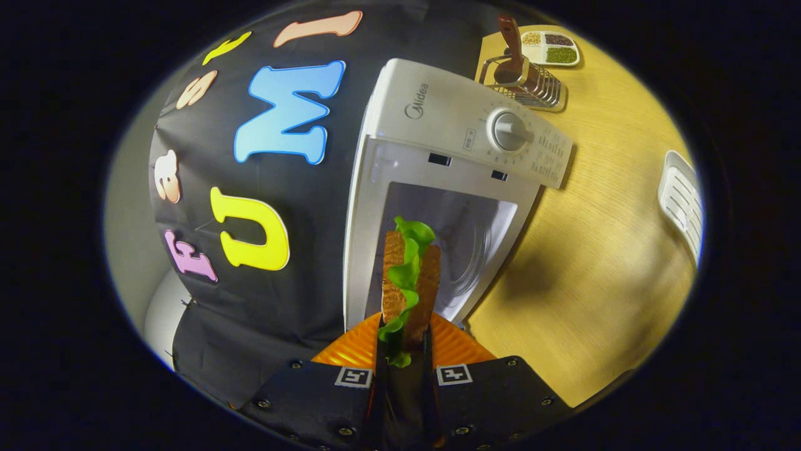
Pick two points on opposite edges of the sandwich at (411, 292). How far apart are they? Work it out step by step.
Physical size: about 3.3 cm
Opposite edges: (381, 290), (436, 294)
Apparent size = sqrt((436 - 381)^2 + (294 - 290)^2) = 55 px
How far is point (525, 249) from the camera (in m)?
0.268
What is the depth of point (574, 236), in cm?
18.5
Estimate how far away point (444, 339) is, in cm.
9.2
